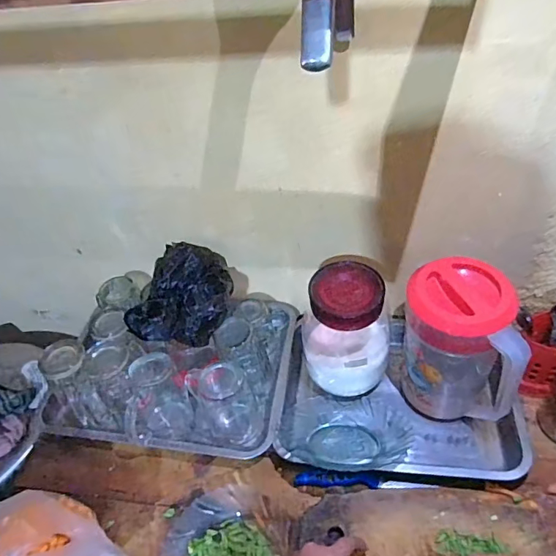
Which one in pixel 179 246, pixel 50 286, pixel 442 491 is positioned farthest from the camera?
pixel 50 286

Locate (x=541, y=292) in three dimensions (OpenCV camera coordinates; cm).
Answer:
(40.7, 2.2, 72.1)

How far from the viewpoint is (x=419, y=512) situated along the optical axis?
599 mm

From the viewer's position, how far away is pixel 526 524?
575 millimetres

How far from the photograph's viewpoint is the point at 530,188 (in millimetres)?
608

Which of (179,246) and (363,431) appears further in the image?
(179,246)

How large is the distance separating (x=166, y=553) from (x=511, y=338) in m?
0.501

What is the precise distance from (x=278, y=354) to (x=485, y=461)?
347 millimetres

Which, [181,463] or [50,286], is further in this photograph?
[50,286]

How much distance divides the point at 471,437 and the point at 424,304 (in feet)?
0.837

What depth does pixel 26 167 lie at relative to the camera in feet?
2.496

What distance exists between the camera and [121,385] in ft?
2.299

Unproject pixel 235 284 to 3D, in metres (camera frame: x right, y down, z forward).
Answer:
(-0.074, 0.011, 0.827)

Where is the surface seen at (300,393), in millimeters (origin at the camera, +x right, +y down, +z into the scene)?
(36, 186, 754)

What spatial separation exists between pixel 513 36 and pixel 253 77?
0.941ft

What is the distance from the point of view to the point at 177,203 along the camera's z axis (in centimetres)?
73.7

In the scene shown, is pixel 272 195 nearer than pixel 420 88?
No

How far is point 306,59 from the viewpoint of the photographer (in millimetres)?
348

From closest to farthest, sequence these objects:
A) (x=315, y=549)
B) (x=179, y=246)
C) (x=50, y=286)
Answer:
(x=315, y=549) < (x=179, y=246) < (x=50, y=286)

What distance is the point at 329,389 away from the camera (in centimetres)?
72.0

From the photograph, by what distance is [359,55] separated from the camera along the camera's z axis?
1.730 ft

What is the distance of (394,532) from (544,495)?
208 mm

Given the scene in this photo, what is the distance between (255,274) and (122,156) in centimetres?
28.7
